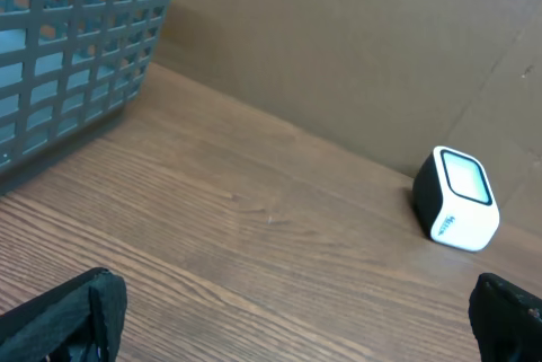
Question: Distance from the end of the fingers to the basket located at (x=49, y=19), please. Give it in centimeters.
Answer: 23.9 cm away.

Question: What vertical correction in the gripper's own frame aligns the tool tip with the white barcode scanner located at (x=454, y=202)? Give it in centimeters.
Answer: Move the gripper 18.0 cm down.

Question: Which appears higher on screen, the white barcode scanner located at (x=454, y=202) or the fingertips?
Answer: In the shot, the white barcode scanner located at (x=454, y=202) appears higher than the fingertips.

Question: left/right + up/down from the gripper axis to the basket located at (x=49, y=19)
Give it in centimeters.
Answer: It's 15.5 cm left and 5.1 cm up in the gripper's frame.

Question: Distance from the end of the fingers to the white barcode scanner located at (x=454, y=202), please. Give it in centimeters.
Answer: 42.2 cm away.

